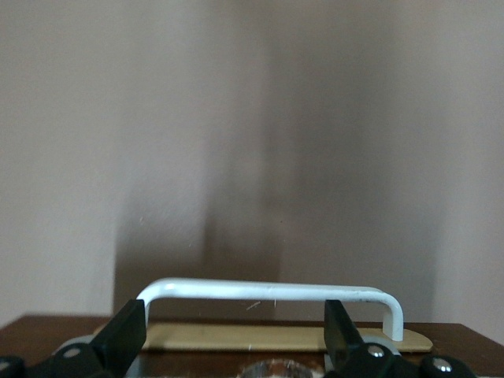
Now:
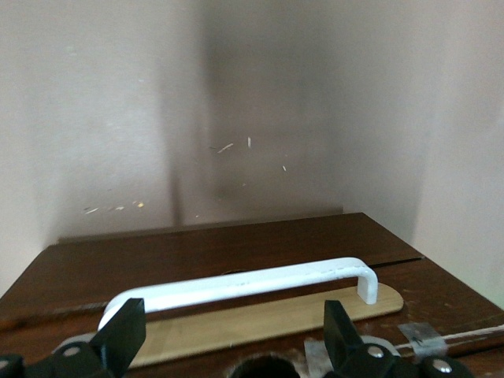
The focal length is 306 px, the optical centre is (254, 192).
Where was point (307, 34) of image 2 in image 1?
[333, 215]
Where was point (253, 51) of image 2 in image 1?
[286, 227]
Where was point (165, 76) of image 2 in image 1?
[211, 244]
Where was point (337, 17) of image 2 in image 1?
[359, 203]
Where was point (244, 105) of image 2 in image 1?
[274, 271]
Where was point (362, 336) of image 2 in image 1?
on the gripper
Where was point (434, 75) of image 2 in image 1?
[452, 253]
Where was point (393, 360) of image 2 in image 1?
on the gripper
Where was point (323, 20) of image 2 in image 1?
[347, 205]
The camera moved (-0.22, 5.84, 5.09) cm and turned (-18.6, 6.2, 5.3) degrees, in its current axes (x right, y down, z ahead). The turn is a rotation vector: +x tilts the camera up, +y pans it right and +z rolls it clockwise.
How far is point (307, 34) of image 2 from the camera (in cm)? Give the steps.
Same point in image 1: (333, 215)
Lens distortion: small
With the camera's turn undone = (333, 215) rotated by (18.6, -6.2, -5.3) degrees = (297, 109)
Parallax in y = 109 - 34 = 75 px
Pixels from centre = 109 - 192 = -83 px
Depth = (focal length * move down - pixels from centre * move ahead) / parallax = (306 * 5.84 - (-83) * 5.09) / 75 = (1787.04 - (-422.47)) / 75 = 2209.51 / 75 = 29.5 cm
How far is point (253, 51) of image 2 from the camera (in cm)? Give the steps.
Same point in image 1: (286, 227)
Lens distortion: small
With the camera's turn undone = (286, 227) rotated by (18.6, -6.2, -5.3) degrees = (251, 125)
Parallax in y = 125 - 51 = 74 px
Pixels from centre = 125 - 192 = -67 px
Depth = (focal length * move down - pixels from centre * move ahead) / parallax = (306 * 5.84 - (-67) * 5.09) / 74 = (1787.04 - (-341.03)) / 74 = 2128.07 / 74 = 28.8 cm
